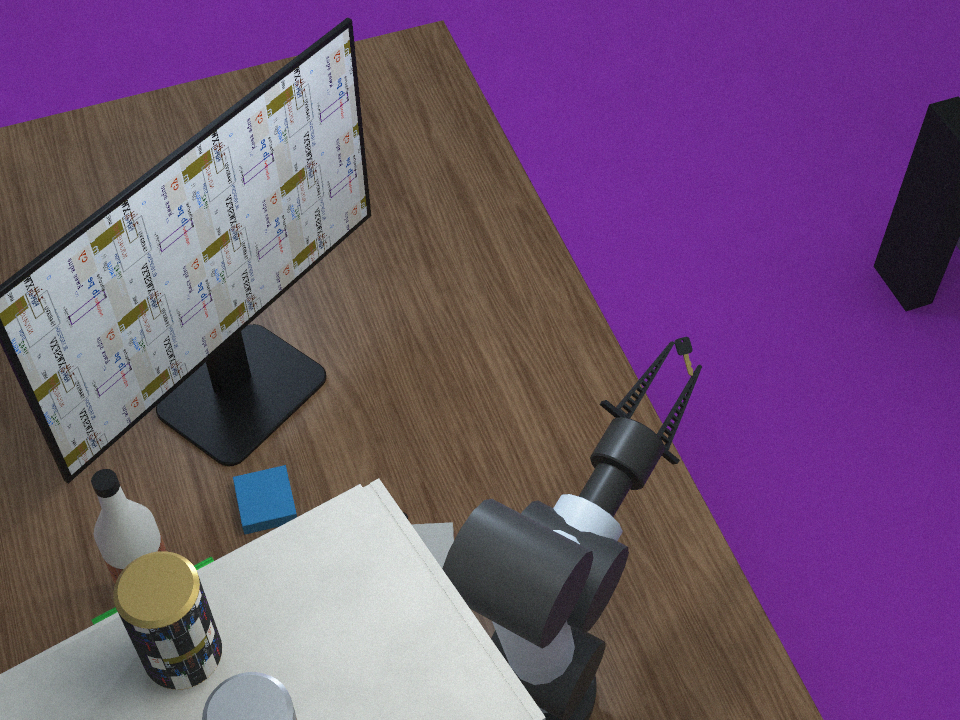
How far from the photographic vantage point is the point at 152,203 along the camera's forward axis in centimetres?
165.9

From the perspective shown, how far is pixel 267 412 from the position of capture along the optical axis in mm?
2036

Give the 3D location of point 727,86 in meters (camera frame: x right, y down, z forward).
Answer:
(0.678, -0.749, 3.770)

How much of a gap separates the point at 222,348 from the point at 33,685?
876 mm

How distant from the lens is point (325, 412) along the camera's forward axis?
6.719 feet

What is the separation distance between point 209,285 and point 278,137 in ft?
0.721

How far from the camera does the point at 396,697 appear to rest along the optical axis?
1.133m

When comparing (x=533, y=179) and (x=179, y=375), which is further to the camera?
(x=533, y=179)

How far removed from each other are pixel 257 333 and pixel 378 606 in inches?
39.73

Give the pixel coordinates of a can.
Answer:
[168,619]

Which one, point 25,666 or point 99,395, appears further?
point 99,395

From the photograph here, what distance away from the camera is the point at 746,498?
2984mm

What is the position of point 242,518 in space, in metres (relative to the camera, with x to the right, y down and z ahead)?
(-0.330, 0.220, 1.912)

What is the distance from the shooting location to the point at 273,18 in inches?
155.46

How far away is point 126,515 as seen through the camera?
167.3cm

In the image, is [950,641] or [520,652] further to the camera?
[950,641]

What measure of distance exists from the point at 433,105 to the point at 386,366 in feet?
1.904

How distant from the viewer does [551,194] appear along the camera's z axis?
11.577 ft

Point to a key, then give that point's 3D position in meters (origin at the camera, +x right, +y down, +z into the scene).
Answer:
(685, 350), at (0.249, -0.011, 1.667)
